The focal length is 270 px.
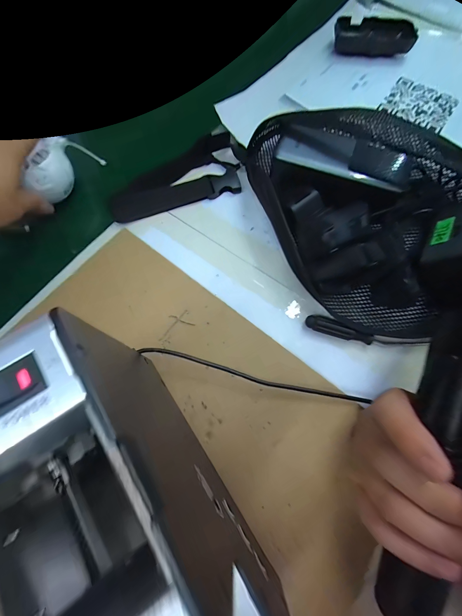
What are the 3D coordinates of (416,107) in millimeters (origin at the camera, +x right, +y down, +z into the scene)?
(246, -267, 354)

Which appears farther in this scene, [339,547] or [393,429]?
[339,547]

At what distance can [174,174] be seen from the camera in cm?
31.4

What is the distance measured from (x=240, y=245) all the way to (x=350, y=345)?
0.15 metres

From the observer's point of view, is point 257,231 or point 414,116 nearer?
point 257,231

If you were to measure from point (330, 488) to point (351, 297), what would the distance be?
164 millimetres

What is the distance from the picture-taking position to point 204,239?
285mm

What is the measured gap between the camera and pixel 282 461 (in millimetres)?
210

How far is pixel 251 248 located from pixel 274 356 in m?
0.12

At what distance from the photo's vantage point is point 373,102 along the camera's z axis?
36.0 cm

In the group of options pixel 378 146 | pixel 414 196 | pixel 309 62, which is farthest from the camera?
pixel 309 62

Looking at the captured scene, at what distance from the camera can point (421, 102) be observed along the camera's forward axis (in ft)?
1.17

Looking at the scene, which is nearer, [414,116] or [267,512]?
[267,512]

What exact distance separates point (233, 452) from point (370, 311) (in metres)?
0.18

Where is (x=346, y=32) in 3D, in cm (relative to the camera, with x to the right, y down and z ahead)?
(17.2, -41.1, 39.7)

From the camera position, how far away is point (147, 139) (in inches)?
26.33

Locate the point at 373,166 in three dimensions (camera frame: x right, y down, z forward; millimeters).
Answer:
(136, -135, 254)

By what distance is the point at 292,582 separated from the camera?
182 millimetres

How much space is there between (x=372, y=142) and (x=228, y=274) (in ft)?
0.62

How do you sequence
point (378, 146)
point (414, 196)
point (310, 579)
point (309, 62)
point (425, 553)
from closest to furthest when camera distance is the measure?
point (425, 553) → point (310, 579) → point (378, 146) → point (414, 196) → point (309, 62)

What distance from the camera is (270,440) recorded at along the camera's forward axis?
0.21 m

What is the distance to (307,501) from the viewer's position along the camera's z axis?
200 mm

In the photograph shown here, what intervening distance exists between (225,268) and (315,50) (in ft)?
1.25
